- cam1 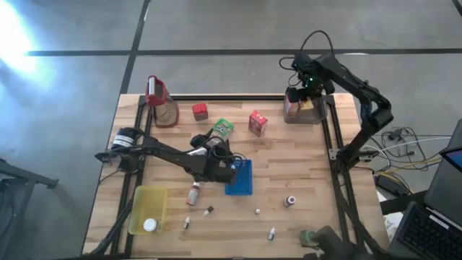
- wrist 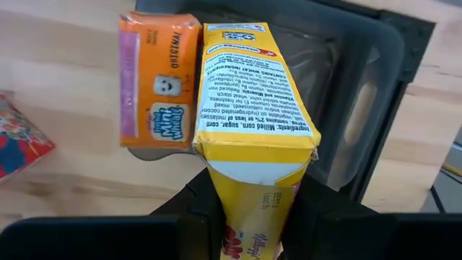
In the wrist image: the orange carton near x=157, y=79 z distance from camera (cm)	11.6
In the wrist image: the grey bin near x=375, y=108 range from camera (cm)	26.4
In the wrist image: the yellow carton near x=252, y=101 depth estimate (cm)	7.3
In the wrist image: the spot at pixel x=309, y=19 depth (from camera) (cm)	23.1
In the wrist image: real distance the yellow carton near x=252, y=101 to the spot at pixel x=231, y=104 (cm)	0.7
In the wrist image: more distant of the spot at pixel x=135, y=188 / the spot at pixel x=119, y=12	spot at pixel x=135, y=188
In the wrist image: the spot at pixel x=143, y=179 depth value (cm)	27.8
